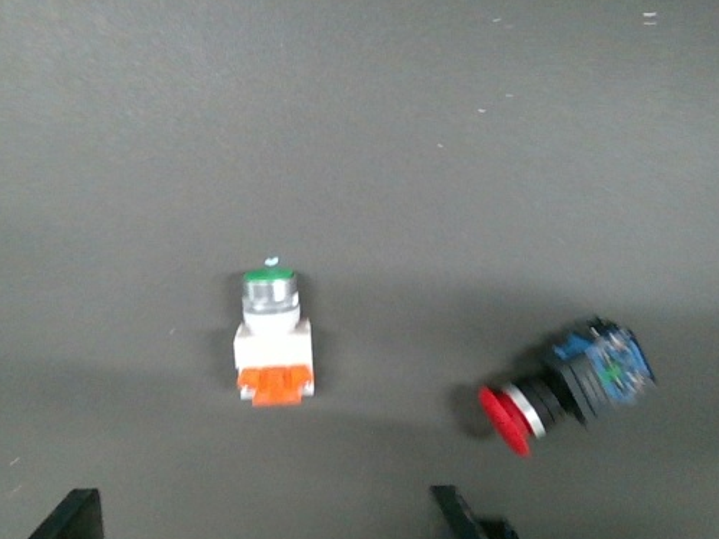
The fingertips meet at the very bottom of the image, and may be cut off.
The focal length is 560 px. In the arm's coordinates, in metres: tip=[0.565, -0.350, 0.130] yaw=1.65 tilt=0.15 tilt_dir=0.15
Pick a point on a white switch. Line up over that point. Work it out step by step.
White switch: pixel (274, 349)
Spot straight below the gripper: (278, 390)
Offset right in the picture: about -0.001 m
Offset up in the picture: about 0.020 m
Picture right, in the arm's axes = (cos(yaw), sin(yaw)) = (cos(1.65), sin(1.65)) = (-0.079, 0.997)
Picture up, in the arm's axes = (-sin(yaw), cos(yaw)) = (-0.997, -0.079)
Move = offset right * picture right + offset up * picture up = -0.001 * (-0.079, 0.997) + 0.020 * (-0.997, -0.079) = (-0.020, -0.003) m
Goal = tip + move = (0.565, -0.350) + (-0.020, -0.003) = (0.545, -0.353) m
Distance to move = sqrt((-0.020)^2 + (-0.003)^2) = 0.02022 m
Lined up already (within 0.02 m)? 0.02022 >= 0.02, so no
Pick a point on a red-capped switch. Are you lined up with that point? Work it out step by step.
Red-capped switch: pixel (569, 385)
Spot straight below the gripper: (278, 390)
Offset right in the picture: about 0.140 m
Offset up in the picture: about 0.000 m
Picture right, in the arm's axes = (cos(yaw), sin(yaw)) = (cos(1.65), sin(1.65)) = (-0.079, 0.997)
Picture up, in the arm's axes = (-sin(yaw), cos(yaw)) = (-0.997, -0.079)
Move = offset right * picture right + offset up * picture up = 0.140 * (-0.079, 0.997) + 0.000 * (-0.997, -0.079) = (-0.011, 0.140) m
Goal = tip + move = (0.565, -0.350) + (-0.011, 0.140) = (0.554, -0.210) m
Distance to move = sqrt((-0.011)^2 + 0.140^2) = 0.140 m
Lined up (within 0.02 m)? 0.140 >= 0.02, so no
